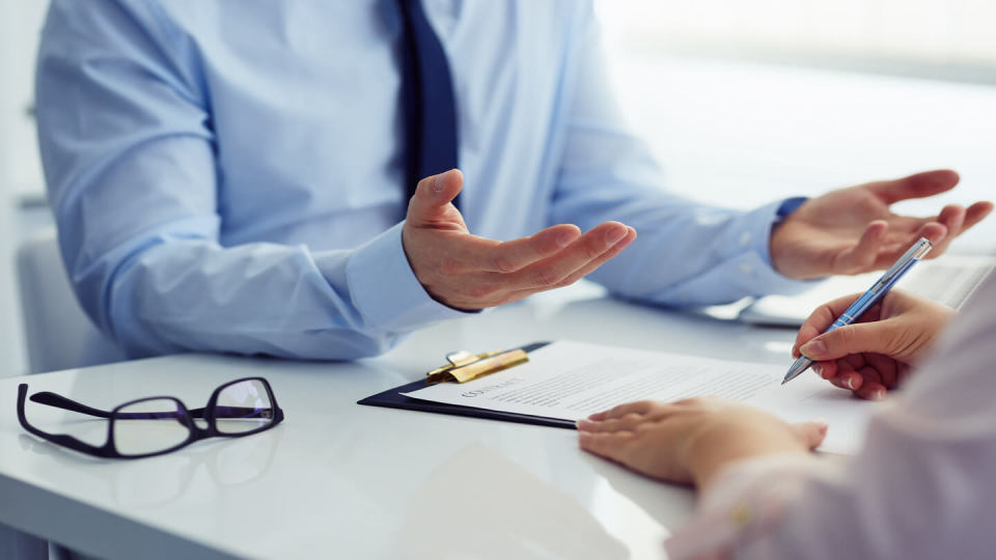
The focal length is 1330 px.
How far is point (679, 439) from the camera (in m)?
0.70
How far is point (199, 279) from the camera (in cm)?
99.3
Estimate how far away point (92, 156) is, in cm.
105.1
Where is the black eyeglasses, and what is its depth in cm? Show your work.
Pixel: (165, 419)
Edge pixels: (26, 429), (281, 411)
Size in pixels = sqrt((281 - 26)^2 + (429 - 411)^2) = 256 px
Real size: about 14.9 cm
Depth = focal length * real size / size in pixels = 1330 * 14.9 / 256 = 77.4 cm
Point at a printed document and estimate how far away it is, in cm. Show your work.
Pixel: (662, 382)
Edge pixels: (409, 394), (874, 402)
Size in pixels = sqrt((874 - 409)^2 + (402 - 394)^2) = 465 px
Real size: about 29.7 cm
Depth = focal length * real size / size in pixels = 1330 * 29.7 / 465 = 84.9 cm
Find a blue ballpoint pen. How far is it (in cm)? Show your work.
Pixel: (868, 299)
Edge pixels: (781, 383), (928, 241)
Size in pixels = sqrt((928 - 781)^2 + (383 - 241)^2) = 204 px
Real size: about 12.8 cm
Depth = focal length * real size / size in pixels = 1330 * 12.8 / 204 = 83.5 cm
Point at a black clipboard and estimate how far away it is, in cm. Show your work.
Pixel: (455, 409)
Edge pixels: (358, 400), (574, 423)
Size in pixels = sqrt((574 - 358)^2 + (423 - 400)^2) = 217 px
Real size: about 13.4 cm
Depth = focal length * real size / size in pixels = 1330 * 13.4 / 217 = 82.1 cm
